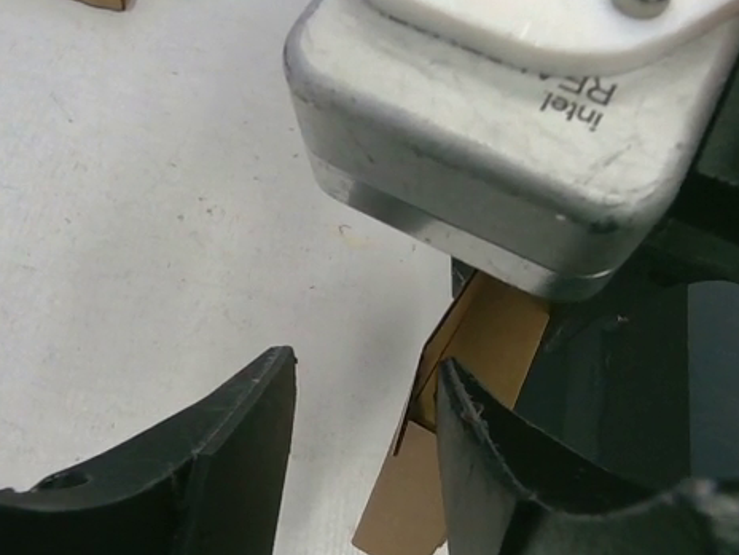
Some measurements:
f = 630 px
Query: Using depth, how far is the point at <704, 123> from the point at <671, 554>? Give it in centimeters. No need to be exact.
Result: 4
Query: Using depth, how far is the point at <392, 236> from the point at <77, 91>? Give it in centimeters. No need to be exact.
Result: 22
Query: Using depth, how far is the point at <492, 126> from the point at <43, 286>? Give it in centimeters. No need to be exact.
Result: 36
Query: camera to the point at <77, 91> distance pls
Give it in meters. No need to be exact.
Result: 0.41
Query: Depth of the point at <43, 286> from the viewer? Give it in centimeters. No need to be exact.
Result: 36
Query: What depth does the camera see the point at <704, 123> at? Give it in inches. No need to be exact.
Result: 2
